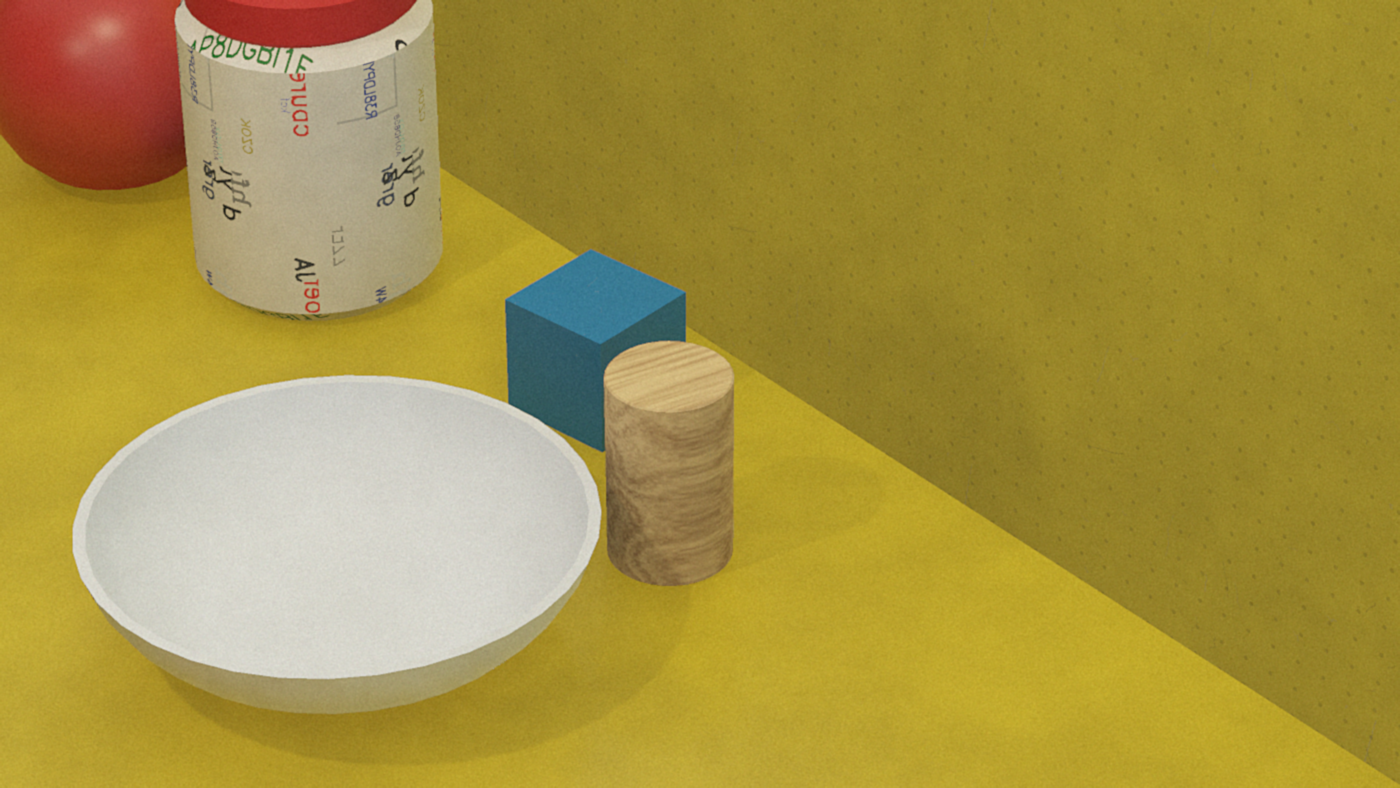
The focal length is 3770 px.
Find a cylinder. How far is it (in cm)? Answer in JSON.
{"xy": [669, 462], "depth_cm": 93.7}
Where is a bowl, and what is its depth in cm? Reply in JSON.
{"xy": [337, 541], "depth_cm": 96.8}
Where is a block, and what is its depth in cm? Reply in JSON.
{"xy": [582, 338], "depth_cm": 99.4}
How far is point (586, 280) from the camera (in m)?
1.017
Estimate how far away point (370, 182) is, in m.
1.039
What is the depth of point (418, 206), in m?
1.058
